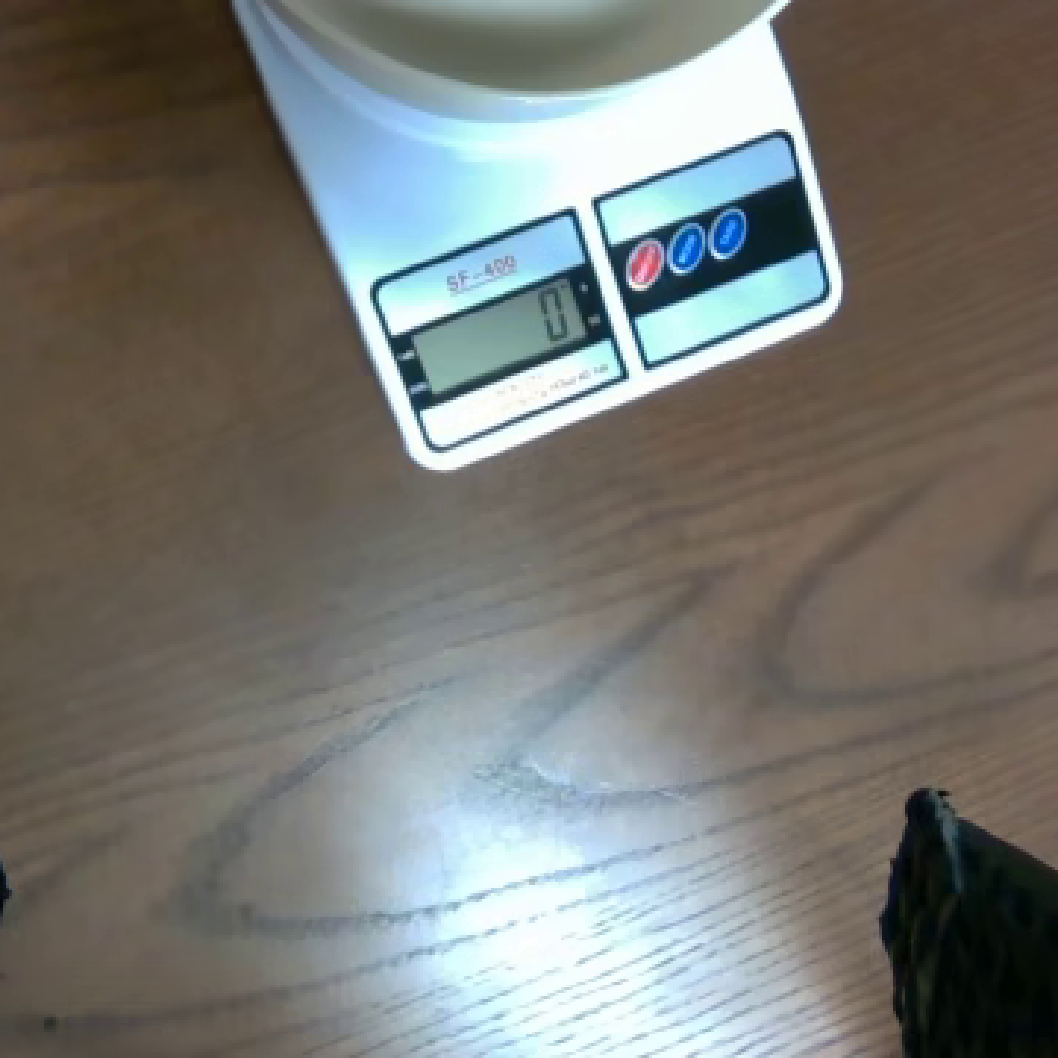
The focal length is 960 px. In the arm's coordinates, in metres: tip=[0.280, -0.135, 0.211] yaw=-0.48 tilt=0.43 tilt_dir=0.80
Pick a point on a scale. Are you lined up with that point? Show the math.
Scale: pixel (583, 251)
Spot straight below the gripper: (362, 604)
Error right in the image ≈ 0.066 m
Error up in the image ≈ 0.111 m
Image right, in the arm's axes = (cos(yaw), sin(yaw)) = (cos(-0.48), sin(-0.48)) = (0.887, -0.462)
Image up, in the arm's axes = (-sin(yaw), cos(yaw)) = (0.462, 0.887)
Move = error right × image right + error up × image up = 0.066 × (0.887, -0.462) + 0.111 × (0.462, 0.887) = (0.110, 0.068) m
Target = tip + move = (0.280, -0.135) + (0.110, 0.068) = (0.390, -0.067) m
Length of the move = √(0.110² + 0.068²) = 0.129 m
Lined up (within 0.02 m)? 0.129 ≥ 0.02, so no
